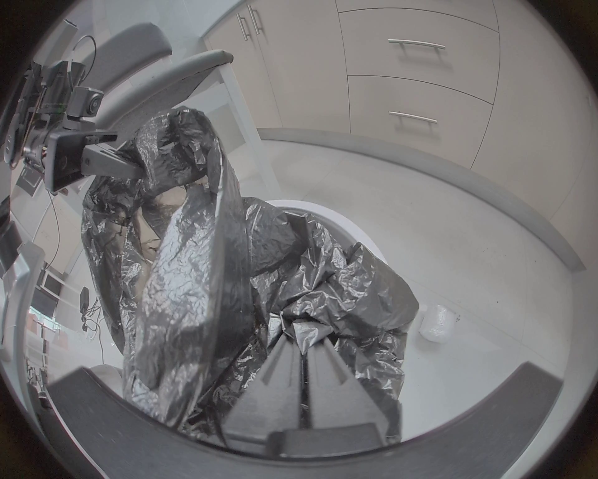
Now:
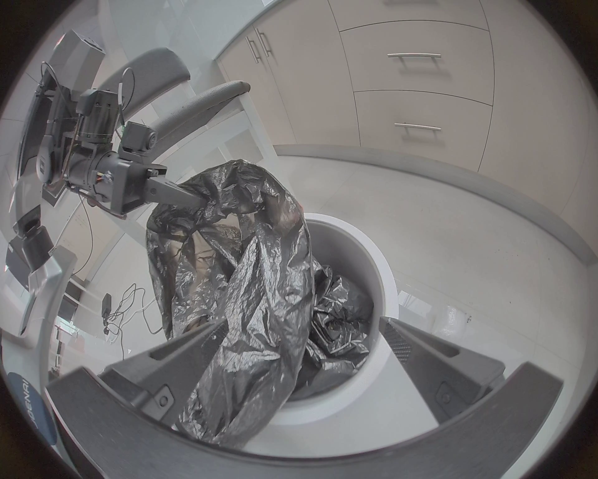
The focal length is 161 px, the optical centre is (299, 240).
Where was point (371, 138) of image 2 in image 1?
[362, 126]
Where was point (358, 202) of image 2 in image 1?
[345, 191]
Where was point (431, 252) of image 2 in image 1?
[420, 248]
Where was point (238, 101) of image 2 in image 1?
[218, 73]
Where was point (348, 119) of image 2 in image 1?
[340, 104]
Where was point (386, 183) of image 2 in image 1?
[375, 173]
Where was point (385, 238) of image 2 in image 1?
[373, 231]
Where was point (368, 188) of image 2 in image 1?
[356, 177]
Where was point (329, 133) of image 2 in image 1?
[318, 118]
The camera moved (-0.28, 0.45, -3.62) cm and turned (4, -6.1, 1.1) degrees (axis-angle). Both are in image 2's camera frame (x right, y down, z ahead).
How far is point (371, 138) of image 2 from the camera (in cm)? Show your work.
Same point in image 1: (362, 126)
Lens distortion: too large to triangulate
Depth ~ 53.3 cm
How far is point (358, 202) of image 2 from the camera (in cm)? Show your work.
Same point in image 1: (345, 191)
Lens distortion: small
With the camera's turn undone = (345, 191) rotated by (-4, 6.1, -1.1) degrees = (362, 200)
Shift in x = 362 - 358 = 4 px, too small to triangulate
Depth ~ 55.6 cm
